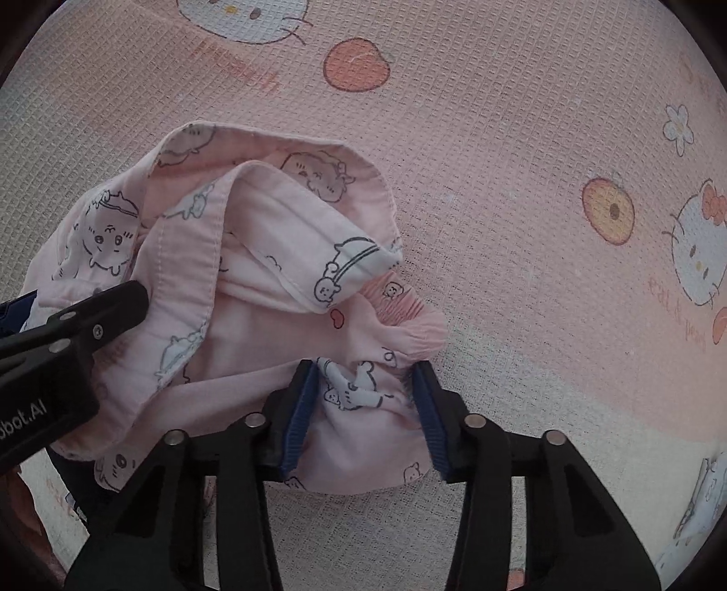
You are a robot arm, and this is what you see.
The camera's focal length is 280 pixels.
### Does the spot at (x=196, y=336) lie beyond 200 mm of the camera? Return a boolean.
False

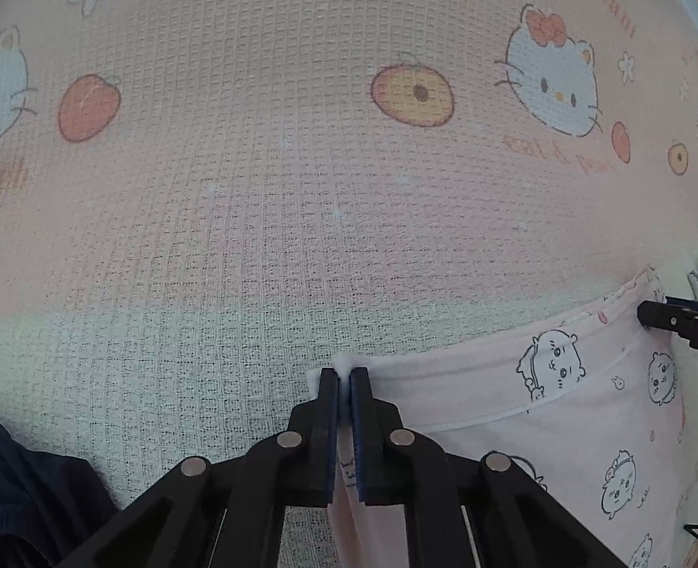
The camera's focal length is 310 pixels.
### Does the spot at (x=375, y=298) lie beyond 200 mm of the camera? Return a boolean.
False

